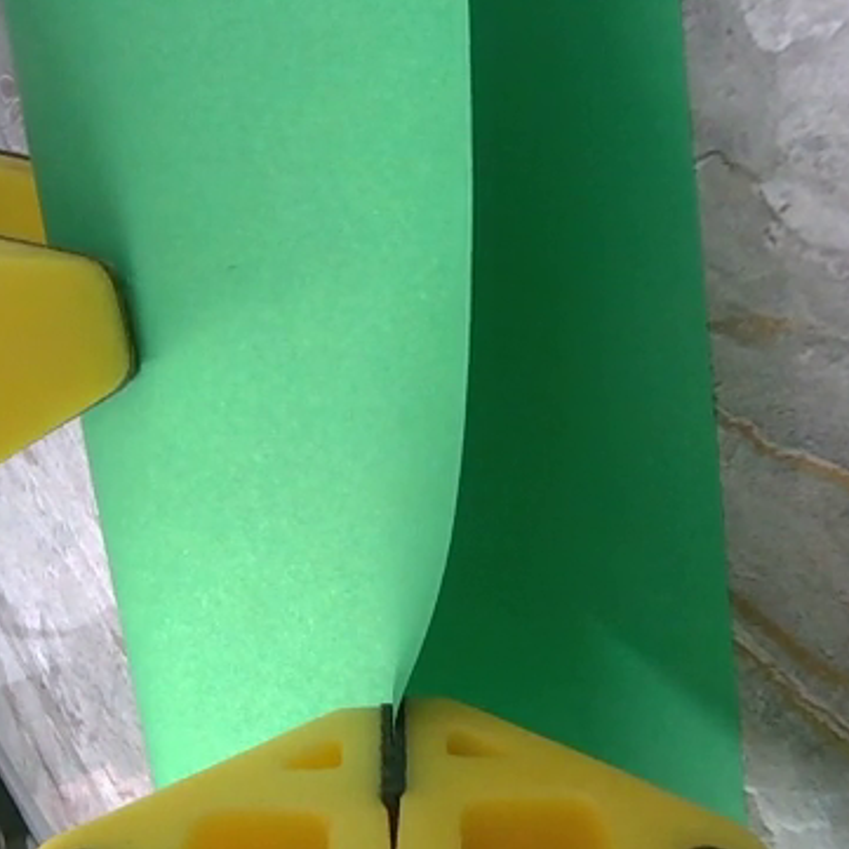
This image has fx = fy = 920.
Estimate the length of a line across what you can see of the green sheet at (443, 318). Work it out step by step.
Actual size: about 6.4 cm
Edges: (138, 343), (699, 298)
Apparent size = sqrt((699 - 138)^2 + (343 - 298)^2) = 563 px
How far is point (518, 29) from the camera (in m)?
0.081
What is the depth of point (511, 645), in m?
0.094
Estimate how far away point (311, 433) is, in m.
0.096
